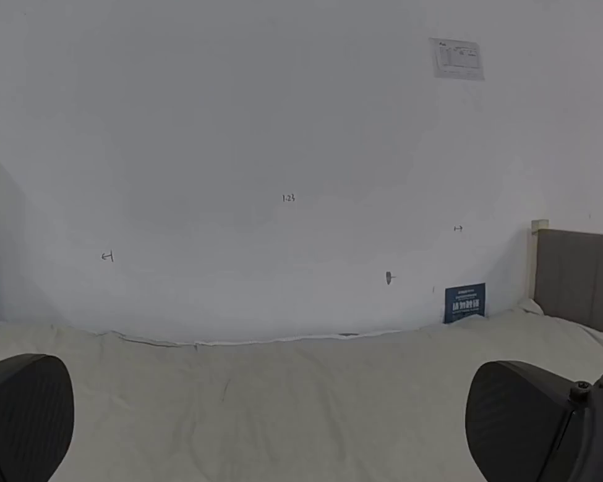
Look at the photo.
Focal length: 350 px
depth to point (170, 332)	1.154 m
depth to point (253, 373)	0.875 m
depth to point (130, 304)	1.135 m
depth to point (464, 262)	1.217 m
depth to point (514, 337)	0.944 m
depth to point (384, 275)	1.195 m
